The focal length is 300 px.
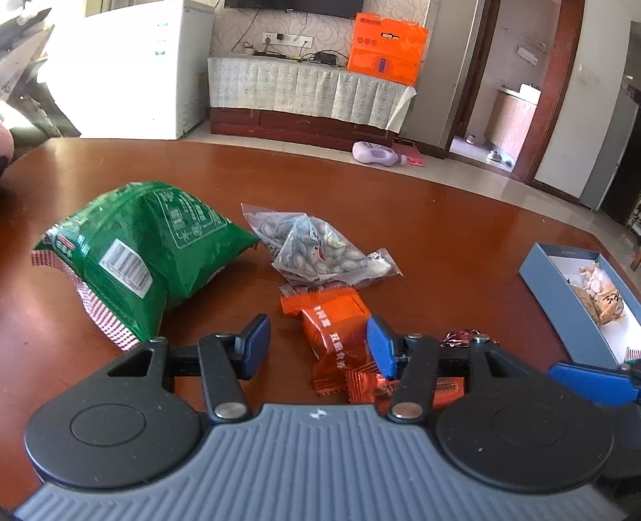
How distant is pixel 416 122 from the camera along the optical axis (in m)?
2.05

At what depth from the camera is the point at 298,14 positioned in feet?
5.22

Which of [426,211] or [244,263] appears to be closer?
[244,263]

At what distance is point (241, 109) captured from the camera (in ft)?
5.48

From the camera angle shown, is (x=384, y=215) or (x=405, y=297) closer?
(x=405, y=297)

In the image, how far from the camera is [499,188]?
6.532ft

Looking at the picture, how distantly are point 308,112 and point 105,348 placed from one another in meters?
1.77

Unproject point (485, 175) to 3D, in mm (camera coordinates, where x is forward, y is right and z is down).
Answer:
(2167, 1380, -619)

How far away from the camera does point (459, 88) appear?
6.052ft

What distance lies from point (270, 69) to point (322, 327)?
1.77 meters

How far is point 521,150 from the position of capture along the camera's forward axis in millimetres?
2381

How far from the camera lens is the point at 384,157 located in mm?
1695

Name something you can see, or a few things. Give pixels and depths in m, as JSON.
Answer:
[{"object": "small dark red wrapper", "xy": [461, 337], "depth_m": 0.199}, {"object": "purple bottle", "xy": [375, 154], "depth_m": 1.683}, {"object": "cloth-covered TV stand", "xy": [309, 90], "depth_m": 1.584}, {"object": "orange box", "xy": [385, 54], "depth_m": 1.426}, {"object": "green bag", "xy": [136, 253], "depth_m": 0.140}, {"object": "blue box", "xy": [561, 305], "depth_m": 0.214}]

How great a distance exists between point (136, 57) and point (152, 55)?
4.61 inches

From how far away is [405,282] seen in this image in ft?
0.80

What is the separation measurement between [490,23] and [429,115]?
6.793 feet

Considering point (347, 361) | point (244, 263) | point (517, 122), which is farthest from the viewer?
point (517, 122)

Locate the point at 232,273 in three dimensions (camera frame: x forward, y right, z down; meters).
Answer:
(0.218, -0.067, 0.018)
